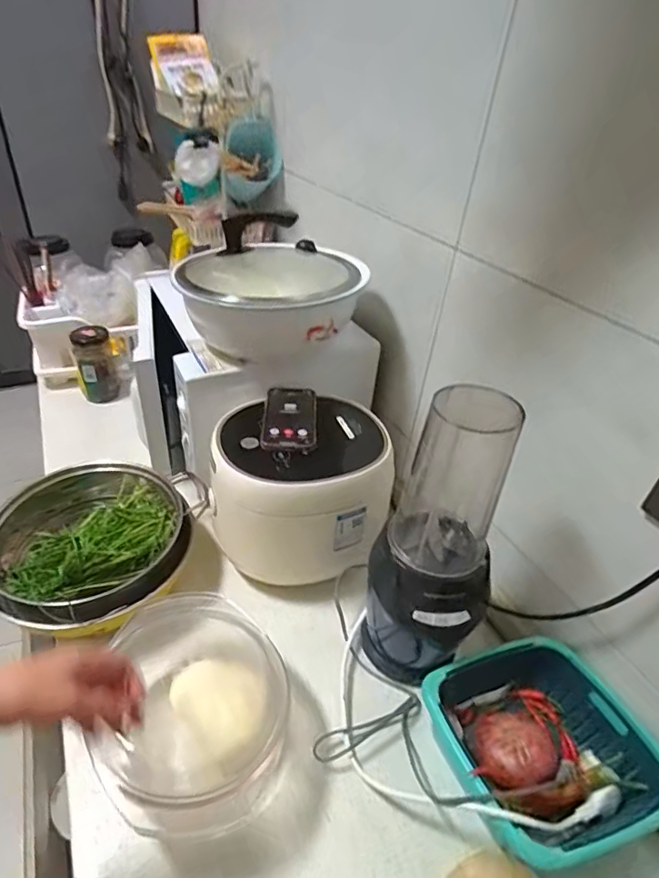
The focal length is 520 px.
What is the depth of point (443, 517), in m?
0.520
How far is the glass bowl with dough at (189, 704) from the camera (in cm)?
58.4
